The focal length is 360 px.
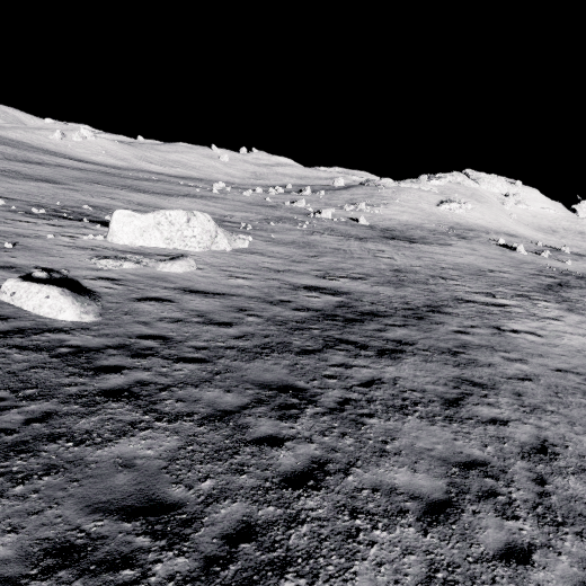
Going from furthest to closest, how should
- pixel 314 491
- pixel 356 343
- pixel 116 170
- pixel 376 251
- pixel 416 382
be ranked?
1. pixel 116 170
2. pixel 376 251
3. pixel 356 343
4. pixel 416 382
5. pixel 314 491

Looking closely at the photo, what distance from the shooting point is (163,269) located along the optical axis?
16.5m

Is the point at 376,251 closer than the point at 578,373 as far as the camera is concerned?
No

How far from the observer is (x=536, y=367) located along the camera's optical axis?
1247cm

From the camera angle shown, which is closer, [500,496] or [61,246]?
[500,496]

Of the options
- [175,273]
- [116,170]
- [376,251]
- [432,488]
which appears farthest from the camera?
[116,170]

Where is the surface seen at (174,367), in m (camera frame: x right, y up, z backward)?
(-2.77, -1.79, -8.58)

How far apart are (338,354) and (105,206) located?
1067 inches

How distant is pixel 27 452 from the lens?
5461 millimetres

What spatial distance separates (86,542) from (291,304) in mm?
11351

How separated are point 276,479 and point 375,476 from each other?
1733 millimetres

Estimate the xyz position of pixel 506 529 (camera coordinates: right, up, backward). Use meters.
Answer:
(3.35, -3.70, -5.21)

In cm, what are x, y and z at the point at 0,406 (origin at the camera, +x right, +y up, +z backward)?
(-504, -198, -644)

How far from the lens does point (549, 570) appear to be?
4.59 metres

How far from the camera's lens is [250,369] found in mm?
9045

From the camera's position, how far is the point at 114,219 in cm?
1917

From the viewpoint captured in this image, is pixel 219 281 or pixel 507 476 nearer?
pixel 507 476

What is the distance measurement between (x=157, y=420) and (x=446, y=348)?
10.3 meters

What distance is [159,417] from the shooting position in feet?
21.9

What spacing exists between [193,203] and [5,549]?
141ft

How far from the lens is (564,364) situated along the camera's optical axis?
13251 mm

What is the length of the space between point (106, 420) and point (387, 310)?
1285 cm

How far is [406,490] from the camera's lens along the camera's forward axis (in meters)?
5.69
